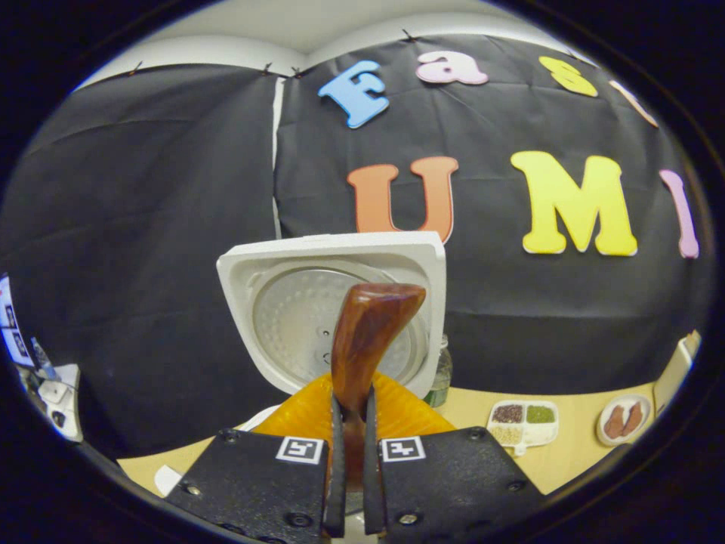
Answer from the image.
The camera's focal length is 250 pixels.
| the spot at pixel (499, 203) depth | 51.1 cm |
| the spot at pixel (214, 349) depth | 71.7 cm |
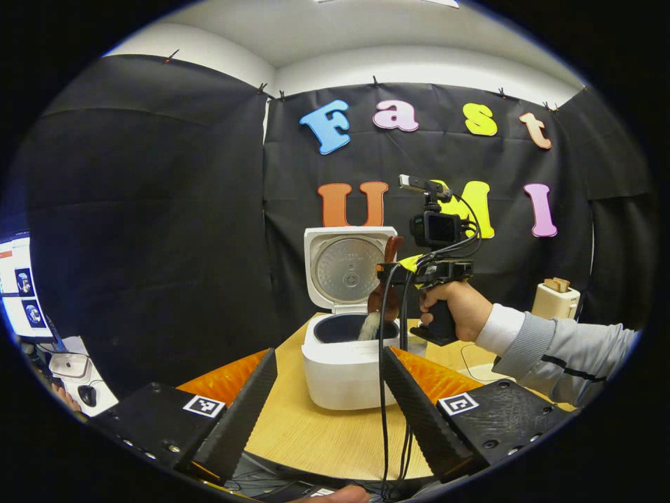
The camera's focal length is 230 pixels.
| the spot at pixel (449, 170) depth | 82.5 cm |
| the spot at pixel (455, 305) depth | 23.9 cm |
